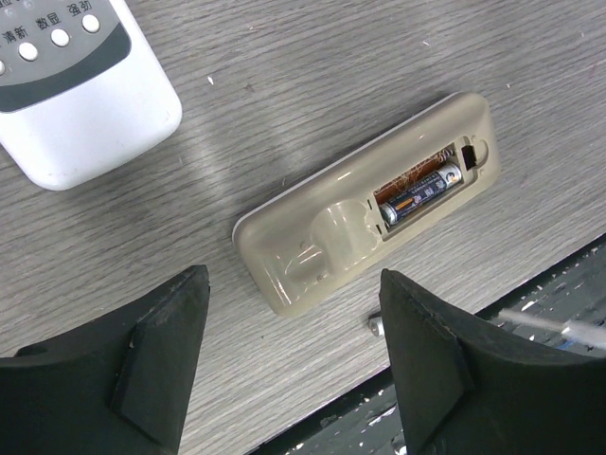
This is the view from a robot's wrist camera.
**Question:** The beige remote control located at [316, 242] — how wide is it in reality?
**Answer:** approximately 4.7 cm

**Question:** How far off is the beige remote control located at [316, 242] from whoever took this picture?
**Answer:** approximately 16.6 cm

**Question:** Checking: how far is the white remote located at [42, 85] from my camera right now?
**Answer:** approximately 12.0 cm

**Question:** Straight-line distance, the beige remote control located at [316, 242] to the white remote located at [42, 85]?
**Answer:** approximately 10.6 cm

